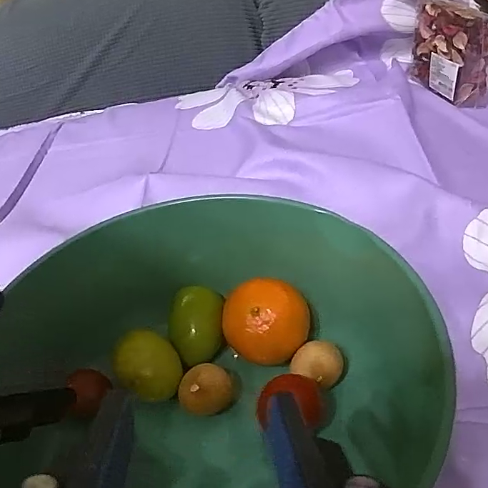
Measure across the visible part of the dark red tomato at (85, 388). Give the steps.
Physical size ≈ 2.8 cm
Endpoints: (70, 414), (97, 370)
Size in pixels = √((97 - 70)² + (414 - 370)²) = 52 px
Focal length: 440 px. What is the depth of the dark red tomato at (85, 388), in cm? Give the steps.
Distance from the camera = focal length × physical size / size in pixels = 440 × 2.8 / 52 = 23.7 cm
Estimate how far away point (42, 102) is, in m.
0.606
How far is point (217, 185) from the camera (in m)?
0.340
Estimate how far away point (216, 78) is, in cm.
56.9
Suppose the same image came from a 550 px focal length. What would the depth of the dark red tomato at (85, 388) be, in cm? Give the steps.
Distance from the camera = focal length × physical size / size in pixels = 550 × 2.8 / 52 = 29.6 cm
